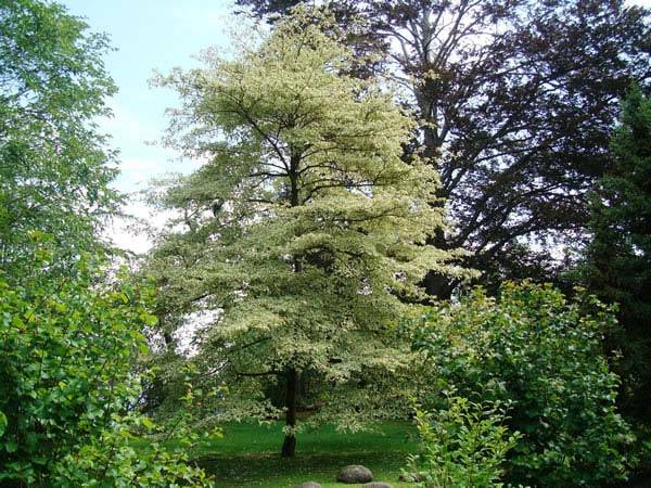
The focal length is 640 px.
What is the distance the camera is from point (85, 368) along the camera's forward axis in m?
3.71

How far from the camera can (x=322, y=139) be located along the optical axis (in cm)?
1312

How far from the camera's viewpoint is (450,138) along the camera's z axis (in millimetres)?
21172

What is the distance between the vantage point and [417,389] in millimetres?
12141

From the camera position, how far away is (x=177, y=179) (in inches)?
548

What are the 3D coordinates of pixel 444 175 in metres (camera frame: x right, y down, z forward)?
(3.90, -2.26, 21.00)

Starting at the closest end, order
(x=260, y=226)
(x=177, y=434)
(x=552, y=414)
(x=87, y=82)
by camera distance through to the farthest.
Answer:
(x=177, y=434)
(x=552, y=414)
(x=260, y=226)
(x=87, y=82)

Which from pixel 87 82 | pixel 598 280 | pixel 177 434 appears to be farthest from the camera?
pixel 87 82

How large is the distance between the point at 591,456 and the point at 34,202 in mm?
11504

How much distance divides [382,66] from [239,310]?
12.8 meters

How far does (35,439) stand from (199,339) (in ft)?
27.7

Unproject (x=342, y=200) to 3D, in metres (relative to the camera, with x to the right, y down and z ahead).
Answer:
(0.32, -0.83, 12.16)

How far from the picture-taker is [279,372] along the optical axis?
1322cm

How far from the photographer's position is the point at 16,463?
3.42 meters

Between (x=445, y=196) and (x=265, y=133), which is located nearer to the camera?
(x=265, y=133)

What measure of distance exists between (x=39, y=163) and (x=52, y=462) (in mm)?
10679

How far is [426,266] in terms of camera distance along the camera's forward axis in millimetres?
12680

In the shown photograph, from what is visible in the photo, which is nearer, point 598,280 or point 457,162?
point 598,280

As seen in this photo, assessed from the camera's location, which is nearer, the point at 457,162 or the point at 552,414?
the point at 552,414

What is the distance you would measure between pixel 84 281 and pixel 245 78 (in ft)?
27.7

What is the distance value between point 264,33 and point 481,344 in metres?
9.80

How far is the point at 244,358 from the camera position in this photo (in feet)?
39.0

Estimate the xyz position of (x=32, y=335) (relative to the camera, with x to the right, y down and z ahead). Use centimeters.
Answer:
(-168, 52, 365)
